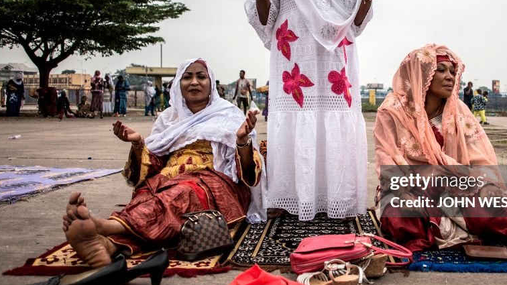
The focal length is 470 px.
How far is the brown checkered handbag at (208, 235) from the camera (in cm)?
259.2
